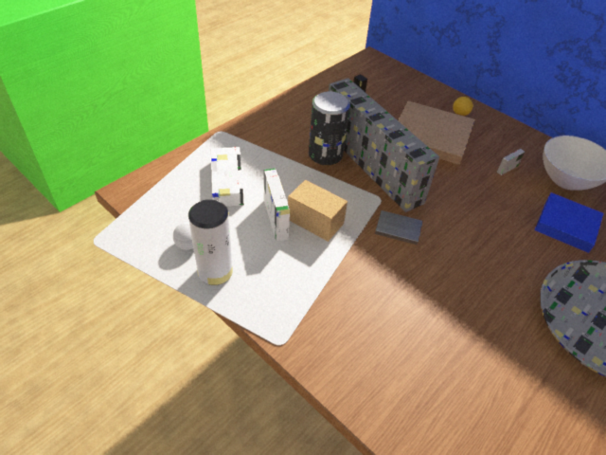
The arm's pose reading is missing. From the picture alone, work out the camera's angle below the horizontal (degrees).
48°
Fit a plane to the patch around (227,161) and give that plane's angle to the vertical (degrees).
90°
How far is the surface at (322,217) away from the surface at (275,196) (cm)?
8.0 cm
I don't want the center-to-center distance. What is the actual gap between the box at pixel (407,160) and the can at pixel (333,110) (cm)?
0.6 cm
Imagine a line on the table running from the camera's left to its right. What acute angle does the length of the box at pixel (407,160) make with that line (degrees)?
58°
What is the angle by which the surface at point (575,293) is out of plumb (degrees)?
90°
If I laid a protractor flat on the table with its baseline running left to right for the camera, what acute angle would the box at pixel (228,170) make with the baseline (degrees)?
82°
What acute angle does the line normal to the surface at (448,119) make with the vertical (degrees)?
0°
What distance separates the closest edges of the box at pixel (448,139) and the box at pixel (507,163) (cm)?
6.9 cm
